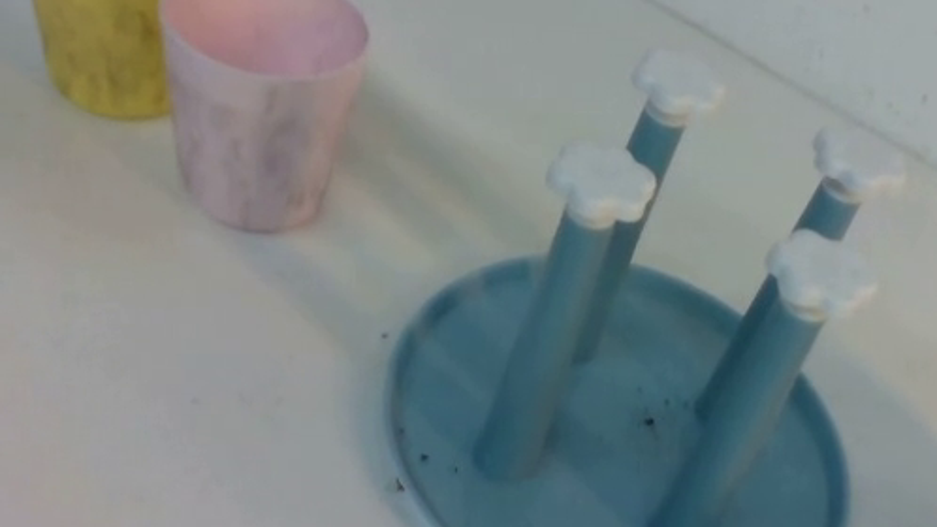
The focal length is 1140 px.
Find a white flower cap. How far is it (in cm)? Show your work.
Position in the image: (604, 187)
Edge pixels: (563, 151), (639, 219)
Size in the image = √((639 − 563)² + (219 − 151)²) = 102 px
True size ≈ 2.9 cm
Depth = focal length × true size / size in the image = 1140 × 2.9 / 102 = 32.4 cm
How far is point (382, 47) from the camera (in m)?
0.593
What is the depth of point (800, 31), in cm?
68.0
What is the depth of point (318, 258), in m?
0.474
